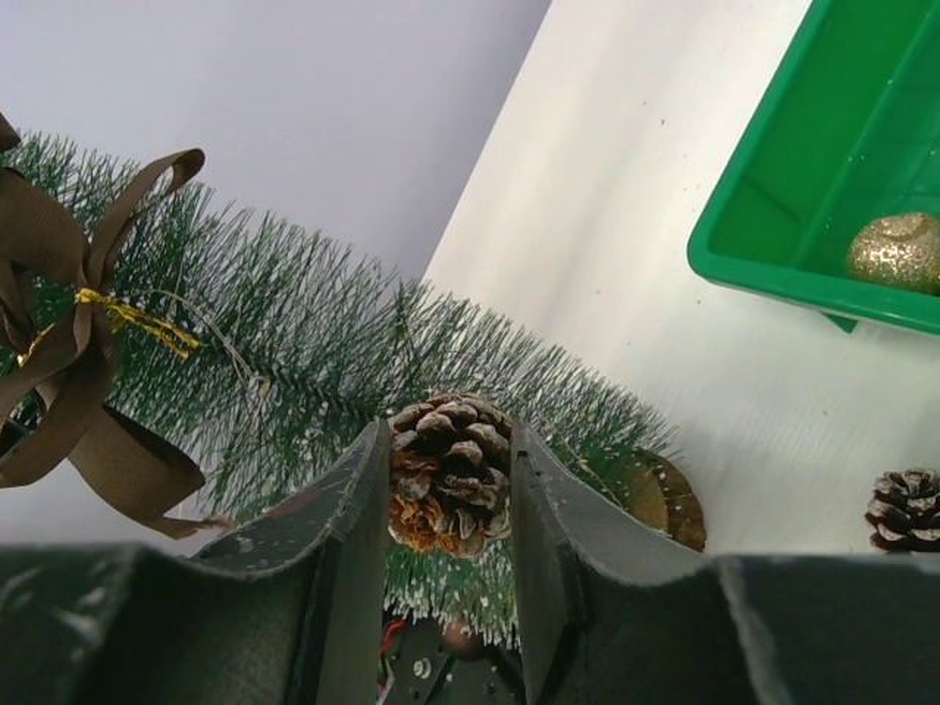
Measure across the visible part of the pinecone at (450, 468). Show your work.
Real size ≈ 3.9 cm
Opposite edges: (450, 394), (450, 552)
Size in pixels = 552 - 394 = 158 px
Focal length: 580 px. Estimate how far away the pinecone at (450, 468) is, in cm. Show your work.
Depth = focal length * real size / size in pixels = 580 * 3.9 / 158 = 14.3 cm
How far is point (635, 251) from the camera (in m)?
0.396
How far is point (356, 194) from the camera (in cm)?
67.6
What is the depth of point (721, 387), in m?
0.306
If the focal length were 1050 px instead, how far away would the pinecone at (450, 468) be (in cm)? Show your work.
Depth = focal length * real size / size in pixels = 1050 * 3.9 / 158 = 25.9 cm
